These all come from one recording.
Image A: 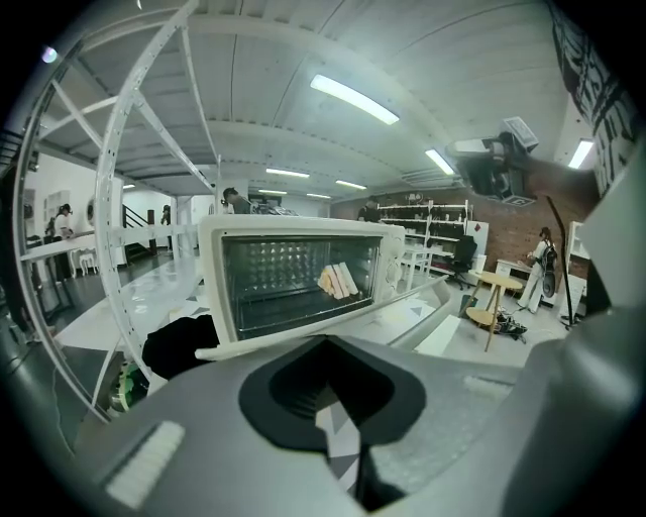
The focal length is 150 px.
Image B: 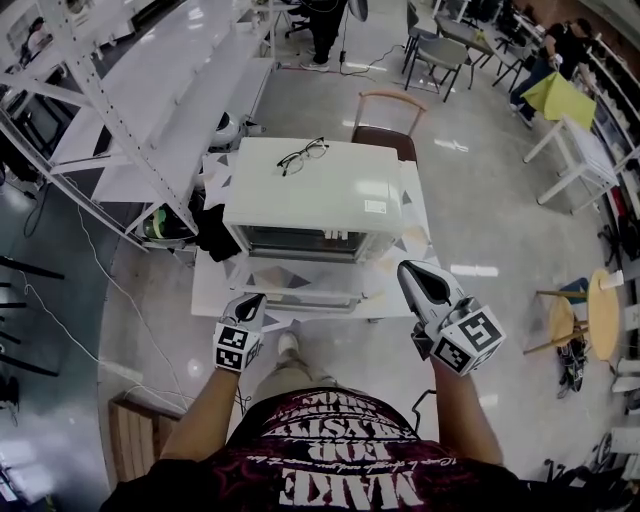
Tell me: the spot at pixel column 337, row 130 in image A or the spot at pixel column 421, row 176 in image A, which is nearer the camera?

The spot at pixel column 337, row 130 in image A.

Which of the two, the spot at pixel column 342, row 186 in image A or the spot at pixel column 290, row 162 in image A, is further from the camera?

The spot at pixel column 342, row 186 in image A.

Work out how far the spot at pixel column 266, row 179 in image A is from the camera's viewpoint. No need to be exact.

Around 465 cm.

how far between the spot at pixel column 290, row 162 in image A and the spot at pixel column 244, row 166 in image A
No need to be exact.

Around 144 cm.

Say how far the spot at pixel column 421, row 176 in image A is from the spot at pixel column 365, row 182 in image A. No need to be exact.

Around 177 cm.

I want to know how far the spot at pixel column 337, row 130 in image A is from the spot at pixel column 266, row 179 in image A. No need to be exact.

Around 317 cm.

